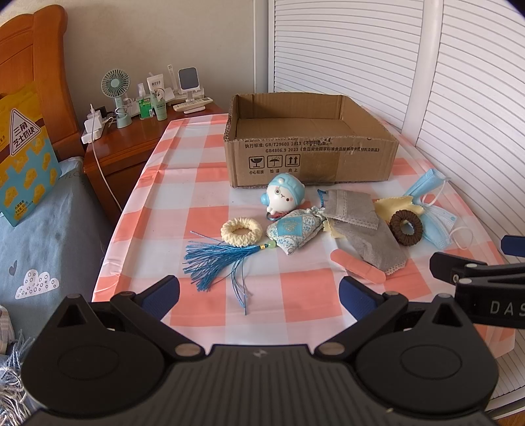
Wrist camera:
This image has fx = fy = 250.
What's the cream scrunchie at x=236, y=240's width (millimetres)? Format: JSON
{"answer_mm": 47}

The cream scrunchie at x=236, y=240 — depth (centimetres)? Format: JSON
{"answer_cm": 27.1}

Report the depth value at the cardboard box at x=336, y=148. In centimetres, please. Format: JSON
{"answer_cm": 31.0}

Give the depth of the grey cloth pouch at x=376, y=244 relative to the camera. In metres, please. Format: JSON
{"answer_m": 0.249}

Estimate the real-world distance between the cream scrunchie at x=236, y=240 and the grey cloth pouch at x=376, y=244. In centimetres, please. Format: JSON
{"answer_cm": 15.8}

